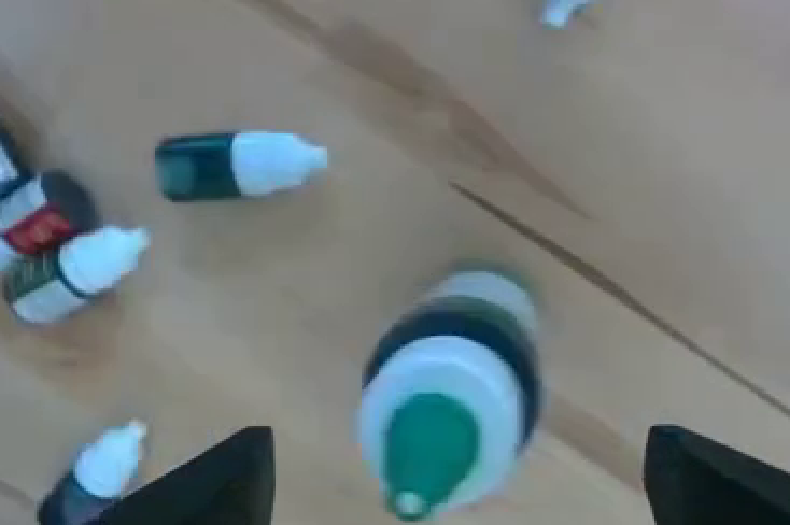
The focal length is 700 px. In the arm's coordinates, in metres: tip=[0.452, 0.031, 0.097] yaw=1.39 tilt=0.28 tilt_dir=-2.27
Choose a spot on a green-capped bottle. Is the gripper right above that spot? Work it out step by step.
Green-capped bottle: at (453, 384)
Where the gripper would land: (477, 463)
Gap right in the image ≈ -0.005 m
Gap up in the image ≈ 0.011 m
Image right, in the arm's axes = (cos(yaw), sin(yaw)) = (cos(1.39), sin(1.39)) = (0.180, 0.984)
Image up, in the arm's axes = (-sin(yaw), cos(yaw)) = (-0.984, 0.180)
Move = gap right × image right + gap up × image up = -0.005 × (0.180, 0.984) + 0.011 × (-0.984, 0.180) = (-0.012, -0.003) m
Target = tip + move = (0.452, 0.031) + (-0.012, -0.003) = (0.440, 0.028) m
Distance to move = √((-0.012)² + (-0.003)²) = 0.012 m
Lined up (within 0.02 m)? 0.012 < 0.02, so yes
